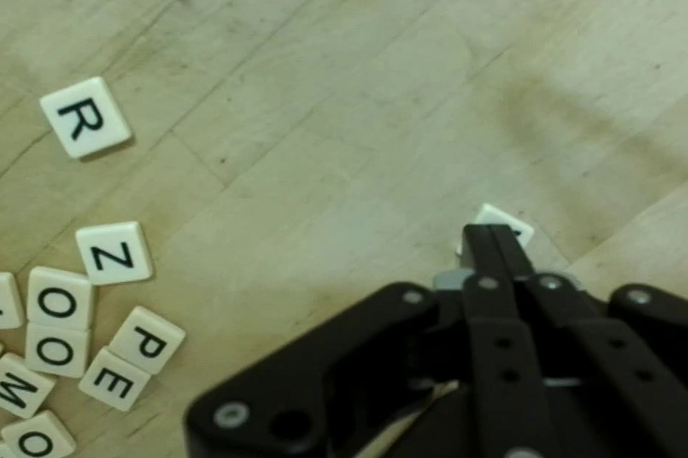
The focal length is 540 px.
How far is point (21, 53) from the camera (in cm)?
15.0
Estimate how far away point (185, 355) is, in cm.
18.5
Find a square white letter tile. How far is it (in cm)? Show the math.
Pixel: (81, 111)
Opposite edges: (56, 132), (115, 103)
Size in pixels = √((115 - 56)² + (132 - 103)²) = 66 px
Real size ≈ 1.9 cm
Distance from the camera = focal length × real size / size in pixels = 540 × 1.9 / 66 = 15.5 cm
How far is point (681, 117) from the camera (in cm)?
16.5
